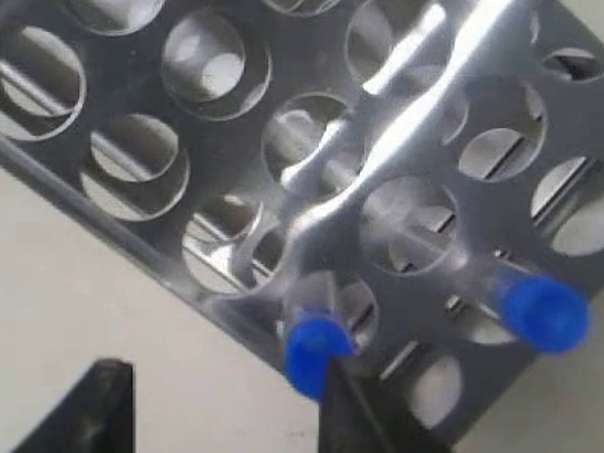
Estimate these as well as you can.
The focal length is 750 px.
Prompt: Distance from camera: which is greater, the spot at (247, 116) or the spot at (19, 211)?
Response: I'd go with the spot at (19, 211).

Prompt: Based on this photo, what's the distance between the spot at (319, 119) and the spot at (380, 353)? Answer in centimeters. No need to be exact.
Response: Roughly 5 cm in a straight line.

Prompt: What's the camera depth reading for the spot at (179, 168)? Answer in centimeters. No need to be exact.
Response: About 15 cm.

